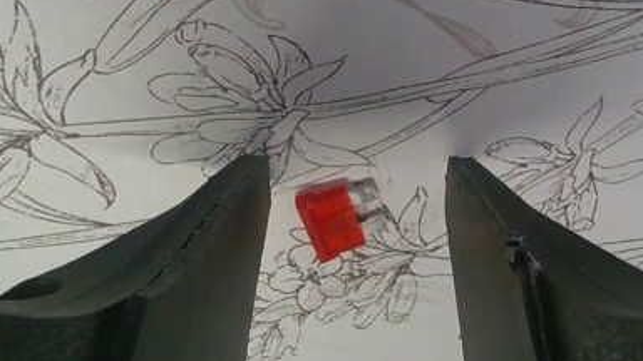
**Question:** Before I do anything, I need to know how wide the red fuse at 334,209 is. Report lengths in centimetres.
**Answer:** 1.8 cm

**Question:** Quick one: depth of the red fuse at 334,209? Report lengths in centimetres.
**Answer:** 15.8 cm

